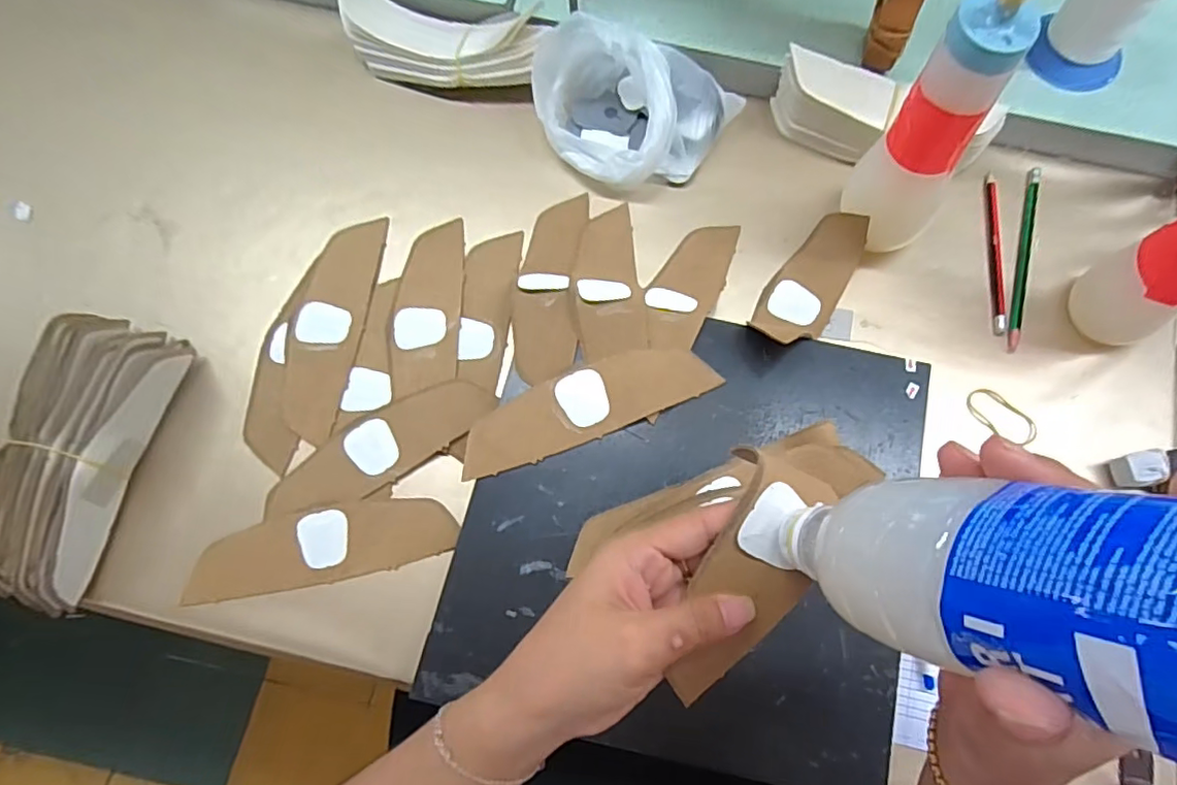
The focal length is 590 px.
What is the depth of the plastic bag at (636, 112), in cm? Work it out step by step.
Opposite edges: (537, 45), (703, 162)
Real size across the line of sight ≈ 16.3 cm
Size in pixels = √((703 - 537)² + (162 - 45)²) = 203 px
Depth = focal length · real size / size in pixels = 590 · 16.3 / 203 = 47.4 cm
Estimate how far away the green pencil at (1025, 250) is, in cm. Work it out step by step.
Opposite edges: (1035, 168), (1010, 352)
Real size across the line of sight ≈ 15.1 cm
Size in pixels = √((1035 - 1010)² + (352 - 168)²) = 186 px
Depth = focal length · real size / size in pixels = 590 · 15.1 / 186 = 47.9 cm
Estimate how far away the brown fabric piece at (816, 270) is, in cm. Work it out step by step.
Opposite edges: (849, 213), (779, 343)
Real size across the line of sight ≈ 11.5 cm
Size in pixels = √((849 - 779)² + (343 - 213)²) = 148 px
Depth = focal length · real size / size in pixels = 590 · 11.5 / 148 = 45.8 cm
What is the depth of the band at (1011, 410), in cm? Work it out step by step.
Opposite edges: (969, 393), (1034, 441)
Real size across the line of sight ≈ 6.2 cm
Size in pixels = √((1034 - 969)² + (441 - 393)²) = 81 px
Depth = focal length · real size / size in pixels = 590 · 6.2 / 81 = 45.2 cm
